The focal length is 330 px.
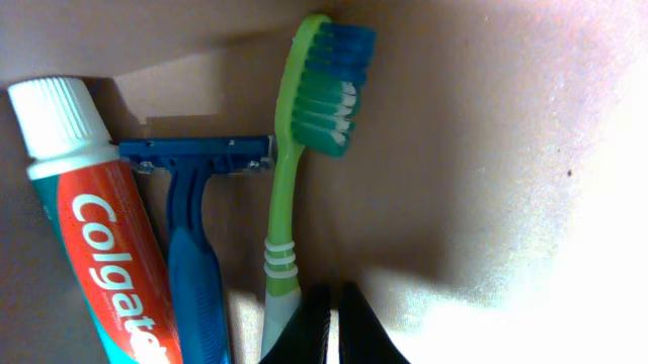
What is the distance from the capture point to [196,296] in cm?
8.4

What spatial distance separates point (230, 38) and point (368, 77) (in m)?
0.037

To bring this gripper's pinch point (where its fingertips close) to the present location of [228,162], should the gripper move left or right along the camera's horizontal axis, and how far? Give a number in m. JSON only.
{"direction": "left", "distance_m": 0.024}

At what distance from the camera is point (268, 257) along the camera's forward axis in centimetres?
8.7

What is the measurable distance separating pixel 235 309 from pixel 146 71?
7.6cm

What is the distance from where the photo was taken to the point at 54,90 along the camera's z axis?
0.258 ft

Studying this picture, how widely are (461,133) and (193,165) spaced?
2.69 inches

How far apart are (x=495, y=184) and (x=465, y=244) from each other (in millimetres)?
18

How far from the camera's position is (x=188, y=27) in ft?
0.280

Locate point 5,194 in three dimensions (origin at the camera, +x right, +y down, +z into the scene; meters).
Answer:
(-0.105, 0.004, 0.106)

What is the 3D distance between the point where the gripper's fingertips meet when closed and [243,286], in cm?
2.6

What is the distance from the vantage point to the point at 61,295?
0.369ft

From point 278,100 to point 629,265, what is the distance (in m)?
0.098

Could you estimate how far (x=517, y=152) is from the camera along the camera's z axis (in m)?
0.081

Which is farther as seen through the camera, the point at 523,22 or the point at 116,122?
the point at 116,122

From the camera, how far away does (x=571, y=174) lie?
0.081m

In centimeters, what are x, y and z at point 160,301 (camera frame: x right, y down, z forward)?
(-4.6, 3.3, 9.0)

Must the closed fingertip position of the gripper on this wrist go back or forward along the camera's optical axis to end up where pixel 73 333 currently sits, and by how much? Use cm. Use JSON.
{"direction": "forward", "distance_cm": 2.0}

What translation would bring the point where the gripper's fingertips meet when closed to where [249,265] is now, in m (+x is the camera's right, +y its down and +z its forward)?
(-0.022, -0.009, 0.004)

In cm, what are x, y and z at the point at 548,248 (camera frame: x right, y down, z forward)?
(5.8, 1.7, 8.6)

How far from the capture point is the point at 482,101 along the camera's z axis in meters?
0.080

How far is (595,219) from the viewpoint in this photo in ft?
0.270
